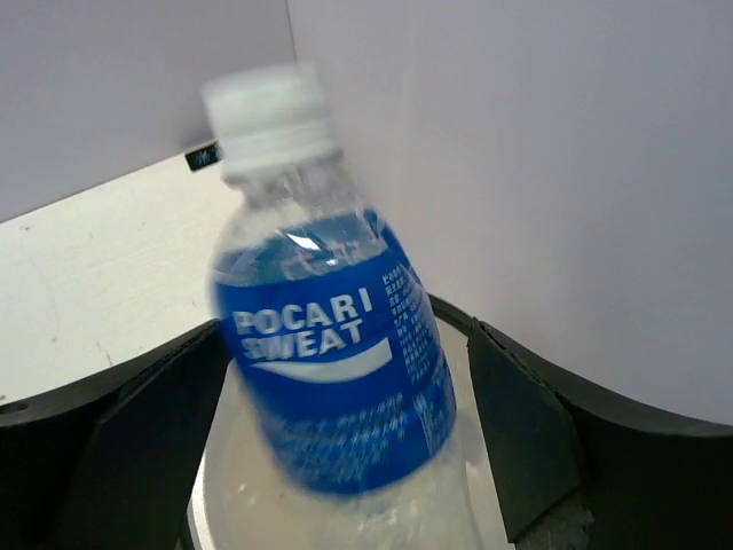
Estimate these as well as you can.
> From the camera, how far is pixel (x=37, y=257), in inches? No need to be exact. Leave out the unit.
21
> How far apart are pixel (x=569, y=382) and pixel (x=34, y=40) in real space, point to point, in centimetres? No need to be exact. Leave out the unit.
53
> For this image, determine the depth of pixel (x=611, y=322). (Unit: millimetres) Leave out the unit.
238
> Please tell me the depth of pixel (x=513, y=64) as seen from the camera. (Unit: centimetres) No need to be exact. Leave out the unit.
22
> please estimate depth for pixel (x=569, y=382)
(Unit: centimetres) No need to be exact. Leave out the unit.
9
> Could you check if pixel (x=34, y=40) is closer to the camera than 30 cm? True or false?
false
